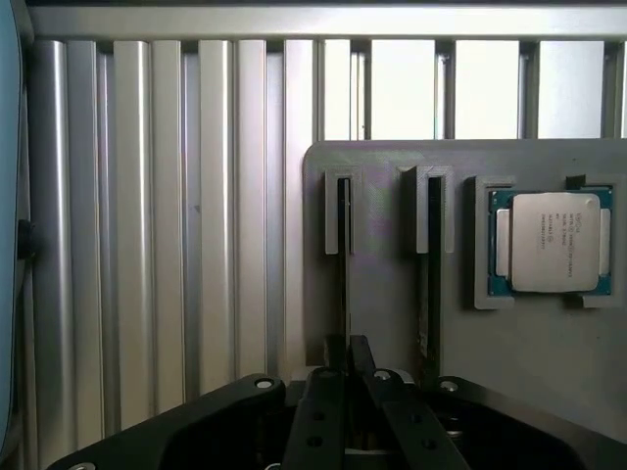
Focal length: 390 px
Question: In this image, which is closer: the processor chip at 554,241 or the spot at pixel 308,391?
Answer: The spot at pixel 308,391, it seems.

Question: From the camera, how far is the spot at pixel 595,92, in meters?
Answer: Somewhere near 0.181 meters.

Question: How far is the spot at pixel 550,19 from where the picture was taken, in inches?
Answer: It's 7.1 inches away.

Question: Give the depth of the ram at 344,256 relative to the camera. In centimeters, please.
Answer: Roughly 15.9 centimeters.

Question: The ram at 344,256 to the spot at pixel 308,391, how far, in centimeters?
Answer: approx 6.9 centimeters

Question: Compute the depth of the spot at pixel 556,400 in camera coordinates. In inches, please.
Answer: 7.0 inches or so.

